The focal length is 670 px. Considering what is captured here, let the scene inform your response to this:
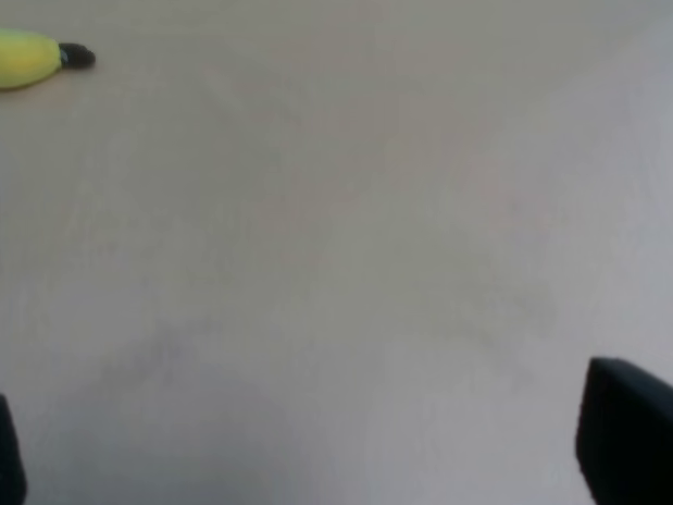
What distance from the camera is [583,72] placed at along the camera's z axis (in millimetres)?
530

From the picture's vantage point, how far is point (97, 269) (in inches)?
17.58

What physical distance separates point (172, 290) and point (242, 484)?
0.449ft

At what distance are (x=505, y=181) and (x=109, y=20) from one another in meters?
0.370

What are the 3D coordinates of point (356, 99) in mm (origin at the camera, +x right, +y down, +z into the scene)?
(15, -119, 524)

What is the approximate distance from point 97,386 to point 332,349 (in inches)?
5.55

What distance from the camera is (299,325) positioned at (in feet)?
1.364

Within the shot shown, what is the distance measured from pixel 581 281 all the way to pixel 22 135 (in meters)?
0.419

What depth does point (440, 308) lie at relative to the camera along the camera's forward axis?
41.8 cm

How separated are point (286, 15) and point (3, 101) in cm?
24.0

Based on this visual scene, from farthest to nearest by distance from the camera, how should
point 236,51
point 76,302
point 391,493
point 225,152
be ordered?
point 236,51 > point 225,152 > point 76,302 > point 391,493

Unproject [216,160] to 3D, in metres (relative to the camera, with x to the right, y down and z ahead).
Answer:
(-0.088, -0.068, 0.496)

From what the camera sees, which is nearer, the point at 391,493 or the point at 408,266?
the point at 391,493

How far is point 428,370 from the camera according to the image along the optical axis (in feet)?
1.295

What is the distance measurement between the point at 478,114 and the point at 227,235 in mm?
211

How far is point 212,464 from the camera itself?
36.9cm

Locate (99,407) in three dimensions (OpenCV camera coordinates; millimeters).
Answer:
(-138, 91, 392)

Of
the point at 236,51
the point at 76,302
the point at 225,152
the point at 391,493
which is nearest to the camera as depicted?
the point at 391,493

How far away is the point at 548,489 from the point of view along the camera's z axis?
1.158 feet

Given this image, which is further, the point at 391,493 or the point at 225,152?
the point at 225,152

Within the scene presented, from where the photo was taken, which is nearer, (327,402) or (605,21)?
(327,402)

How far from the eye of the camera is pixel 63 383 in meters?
0.402

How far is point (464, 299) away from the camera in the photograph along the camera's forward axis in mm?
421
